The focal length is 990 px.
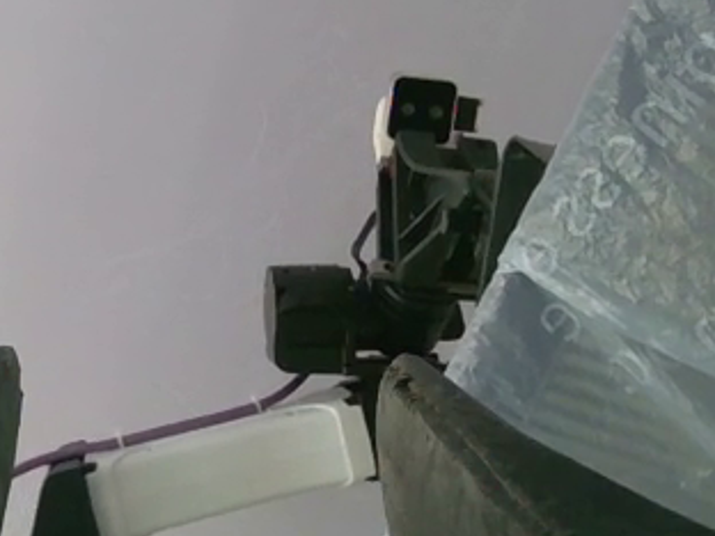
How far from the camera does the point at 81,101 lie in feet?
2.840

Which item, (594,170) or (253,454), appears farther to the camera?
(253,454)

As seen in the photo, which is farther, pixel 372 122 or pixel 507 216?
pixel 372 122

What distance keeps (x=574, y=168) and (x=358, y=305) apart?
42.1 centimetres

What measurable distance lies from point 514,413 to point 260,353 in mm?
694

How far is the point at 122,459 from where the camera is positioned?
23.86 inches

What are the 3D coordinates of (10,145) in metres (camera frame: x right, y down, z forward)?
(-0.313, -0.110, 0.856)

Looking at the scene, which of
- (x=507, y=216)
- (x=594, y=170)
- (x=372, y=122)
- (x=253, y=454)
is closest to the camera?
(x=594, y=170)

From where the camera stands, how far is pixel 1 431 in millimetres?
132

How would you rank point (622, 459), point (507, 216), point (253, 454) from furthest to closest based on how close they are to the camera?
1. point (253, 454)
2. point (507, 216)
3. point (622, 459)

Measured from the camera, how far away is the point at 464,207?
0.514 m

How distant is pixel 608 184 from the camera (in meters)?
0.222

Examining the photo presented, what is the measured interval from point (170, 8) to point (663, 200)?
2.396ft

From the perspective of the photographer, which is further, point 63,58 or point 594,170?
point 63,58

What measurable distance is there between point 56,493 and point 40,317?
32.8cm

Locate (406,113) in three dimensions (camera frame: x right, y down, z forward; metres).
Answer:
(0.028, -0.097, 0.628)

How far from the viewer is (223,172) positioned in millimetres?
902

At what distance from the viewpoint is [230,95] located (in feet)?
2.935

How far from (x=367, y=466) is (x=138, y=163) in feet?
1.271

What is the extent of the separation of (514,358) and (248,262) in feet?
2.246

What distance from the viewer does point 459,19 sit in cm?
93.2

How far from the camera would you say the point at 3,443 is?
0.132 metres

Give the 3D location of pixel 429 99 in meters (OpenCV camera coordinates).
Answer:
(0.043, -0.105, 0.628)
